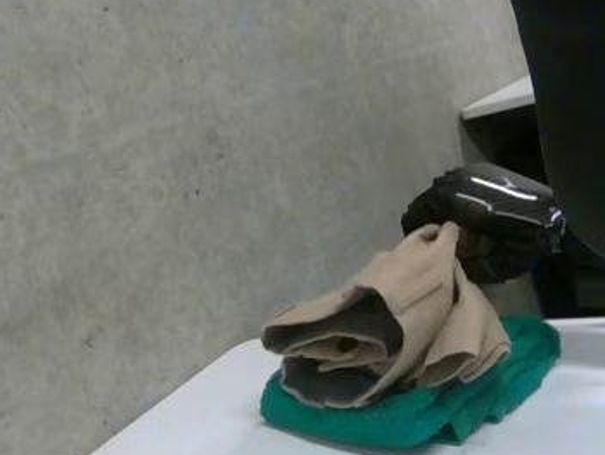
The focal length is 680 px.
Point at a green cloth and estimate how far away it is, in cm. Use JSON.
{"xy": [420, 409], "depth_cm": 49.6}
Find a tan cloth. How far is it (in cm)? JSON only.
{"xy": [394, 336], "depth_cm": 53.4}
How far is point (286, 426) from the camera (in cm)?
61.9
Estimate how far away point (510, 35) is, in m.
2.191
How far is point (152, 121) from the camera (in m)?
0.868
